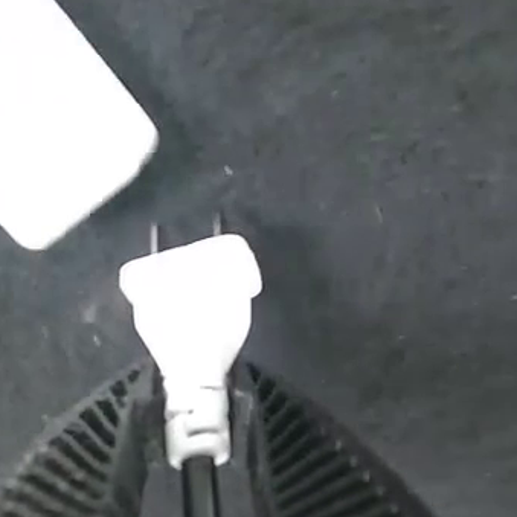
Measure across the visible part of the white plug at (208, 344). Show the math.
True span ≈ 3.2 cm
Endpoints: (181, 247), (228, 416)
Span in the image = √((228 − 181)² + (416 − 247)²) = 175 px
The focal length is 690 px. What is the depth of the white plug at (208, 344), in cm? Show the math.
Distance from the camera = focal length × true span / span in the image = 690 × 3.2 / 175 = 12.6 cm
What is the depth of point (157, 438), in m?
0.122
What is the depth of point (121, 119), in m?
0.118
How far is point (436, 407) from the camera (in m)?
0.160
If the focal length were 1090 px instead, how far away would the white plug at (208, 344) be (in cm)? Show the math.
Distance from the camera = focal length × true span / span in the image = 1090 × 3.2 / 175 = 19.9 cm
